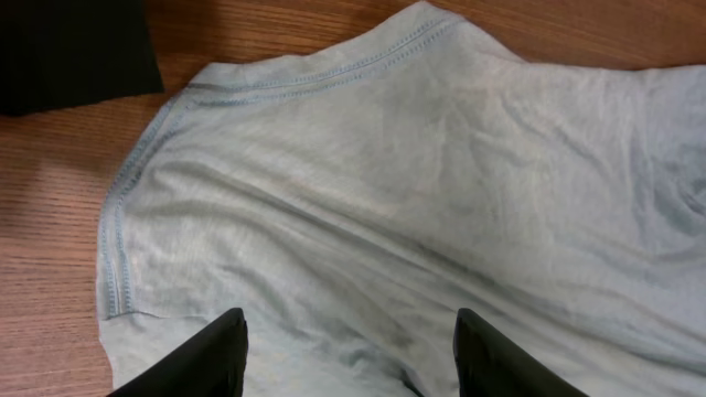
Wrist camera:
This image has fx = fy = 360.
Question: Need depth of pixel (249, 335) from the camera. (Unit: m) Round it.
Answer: 0.21 m.

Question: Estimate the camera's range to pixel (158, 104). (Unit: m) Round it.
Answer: 0.18 m.

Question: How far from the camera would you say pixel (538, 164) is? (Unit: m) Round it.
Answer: 0.25 m.

